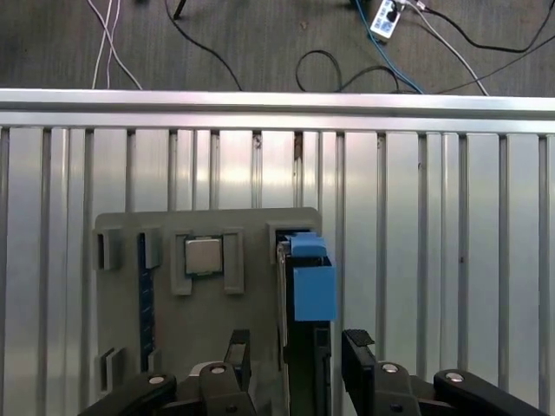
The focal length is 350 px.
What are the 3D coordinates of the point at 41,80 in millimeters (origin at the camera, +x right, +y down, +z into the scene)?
(-807, -454, 1172)

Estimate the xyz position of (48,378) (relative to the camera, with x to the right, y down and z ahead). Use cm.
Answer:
(-21.3, 15.7, 32.0)

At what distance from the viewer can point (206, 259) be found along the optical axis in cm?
30.7

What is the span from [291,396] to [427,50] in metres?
1.32

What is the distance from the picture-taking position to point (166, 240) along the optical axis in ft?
1.03

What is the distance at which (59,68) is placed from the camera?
1.17 meters

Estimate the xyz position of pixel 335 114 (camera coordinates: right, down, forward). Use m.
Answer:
(0.058, -0.094, 0.332)

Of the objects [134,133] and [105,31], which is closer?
[134,133]

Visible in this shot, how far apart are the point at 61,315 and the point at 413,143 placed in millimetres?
374

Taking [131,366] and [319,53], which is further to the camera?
[319,53]

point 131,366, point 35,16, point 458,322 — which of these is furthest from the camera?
point 35,16

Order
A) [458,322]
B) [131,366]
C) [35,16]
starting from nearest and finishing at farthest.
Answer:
1. [131,366]
2. [458,322]
3. [35,16]

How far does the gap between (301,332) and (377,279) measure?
181 mm

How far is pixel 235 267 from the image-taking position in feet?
1.01

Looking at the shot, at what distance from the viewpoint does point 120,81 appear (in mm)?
1174

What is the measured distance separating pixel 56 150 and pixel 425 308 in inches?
15.12

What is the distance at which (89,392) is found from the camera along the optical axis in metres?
0.32

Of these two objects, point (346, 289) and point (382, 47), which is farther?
point (382, 47)

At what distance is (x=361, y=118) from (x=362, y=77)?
95.8 cm

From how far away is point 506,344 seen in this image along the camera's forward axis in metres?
0.33

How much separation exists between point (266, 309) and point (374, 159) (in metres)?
0.17

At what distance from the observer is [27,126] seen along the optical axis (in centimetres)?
32.6

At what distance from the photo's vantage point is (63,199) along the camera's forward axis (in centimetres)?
32.6
